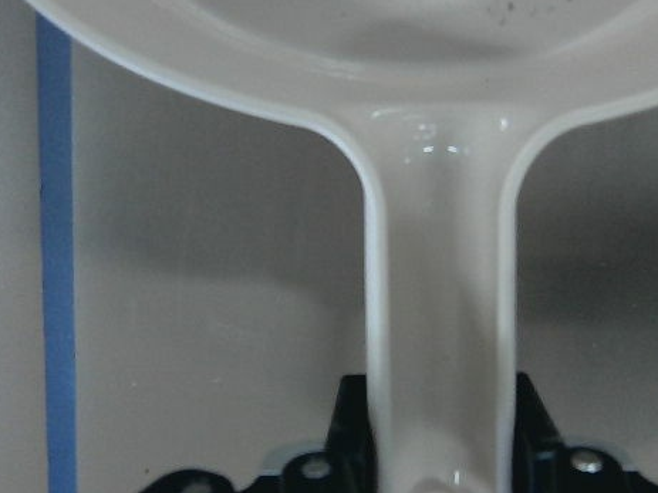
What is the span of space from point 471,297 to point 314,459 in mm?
55

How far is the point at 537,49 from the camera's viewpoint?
17.1cm

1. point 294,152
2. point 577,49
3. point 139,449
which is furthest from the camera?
point 139,449

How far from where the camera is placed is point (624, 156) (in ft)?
0.623

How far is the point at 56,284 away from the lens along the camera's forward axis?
21.6cm

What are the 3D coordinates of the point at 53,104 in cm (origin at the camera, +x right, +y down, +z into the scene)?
(-8.0, -4.2, 20.1)

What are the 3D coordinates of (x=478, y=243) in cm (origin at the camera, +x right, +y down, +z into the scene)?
(3.3, -0.1, 14.4)

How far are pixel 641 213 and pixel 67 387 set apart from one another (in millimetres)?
191

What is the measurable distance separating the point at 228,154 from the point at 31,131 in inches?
2.28

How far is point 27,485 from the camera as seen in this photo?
23.7 centimetres

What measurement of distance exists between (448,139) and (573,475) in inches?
2.92

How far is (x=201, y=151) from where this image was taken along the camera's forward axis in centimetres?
20.1

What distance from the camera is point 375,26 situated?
0.175 meters

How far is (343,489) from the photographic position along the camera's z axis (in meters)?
0.102

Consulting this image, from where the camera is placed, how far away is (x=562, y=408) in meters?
0.213

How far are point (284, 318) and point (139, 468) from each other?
2.93 inches

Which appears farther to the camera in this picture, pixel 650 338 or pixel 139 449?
pixel 139 449

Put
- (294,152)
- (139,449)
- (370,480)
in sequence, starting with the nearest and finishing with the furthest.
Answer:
1. (370,480)
2. (294,152)
3. (139,449)

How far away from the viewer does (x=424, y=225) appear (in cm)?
14.6

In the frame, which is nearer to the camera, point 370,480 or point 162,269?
point 370,480

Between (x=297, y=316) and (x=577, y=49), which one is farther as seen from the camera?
(x=297, y=316)

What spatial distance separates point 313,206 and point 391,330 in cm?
6.6

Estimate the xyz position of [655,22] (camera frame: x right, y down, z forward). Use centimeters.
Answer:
(8.3, -5.7, 16.2)
